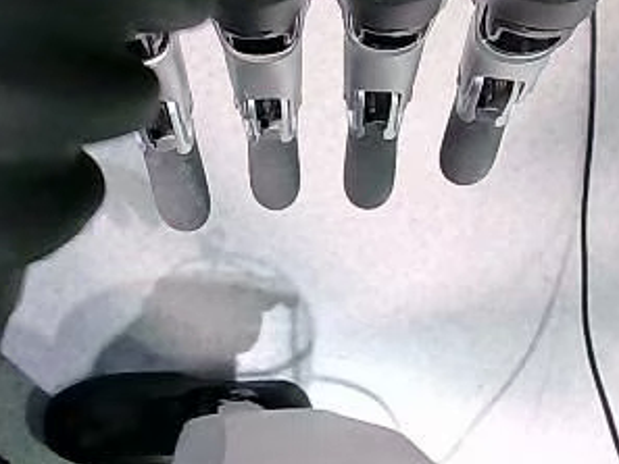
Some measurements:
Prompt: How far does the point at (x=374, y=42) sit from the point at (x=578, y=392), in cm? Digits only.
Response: 50.5

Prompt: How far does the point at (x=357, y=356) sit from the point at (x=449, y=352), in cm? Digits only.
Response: 8.1

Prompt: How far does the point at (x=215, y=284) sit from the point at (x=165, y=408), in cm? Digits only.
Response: 13.0

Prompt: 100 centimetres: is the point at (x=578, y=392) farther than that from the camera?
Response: no

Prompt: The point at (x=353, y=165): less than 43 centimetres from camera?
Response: yes

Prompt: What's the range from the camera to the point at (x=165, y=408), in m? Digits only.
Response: 0.464

